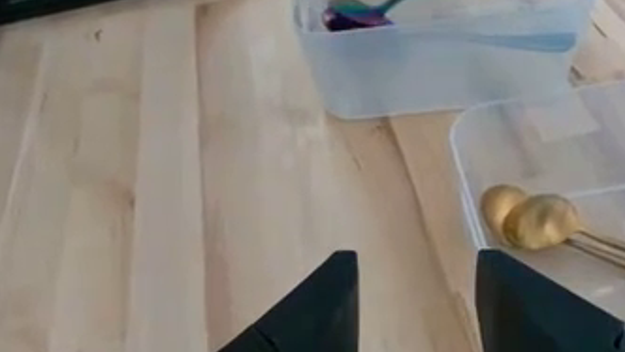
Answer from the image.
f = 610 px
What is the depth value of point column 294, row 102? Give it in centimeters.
roughly 47.6 centimeters
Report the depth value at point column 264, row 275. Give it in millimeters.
roughly 373 millimeters
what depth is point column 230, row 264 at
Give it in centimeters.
roughly 38.4 centimeters
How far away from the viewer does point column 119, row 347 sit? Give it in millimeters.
roughly 358 millimeters
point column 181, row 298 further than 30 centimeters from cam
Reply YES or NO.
YES
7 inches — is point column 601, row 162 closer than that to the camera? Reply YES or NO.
NO
